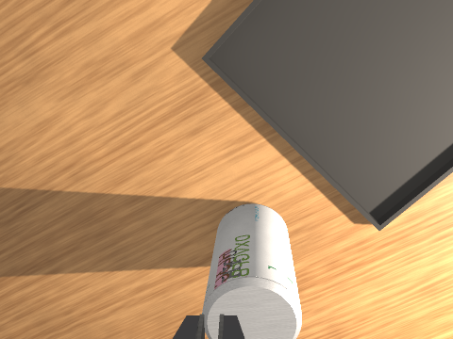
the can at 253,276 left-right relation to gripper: right
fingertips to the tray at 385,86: 24.9 centimeters
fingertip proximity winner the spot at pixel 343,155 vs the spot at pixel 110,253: the spot at pixel 343,155
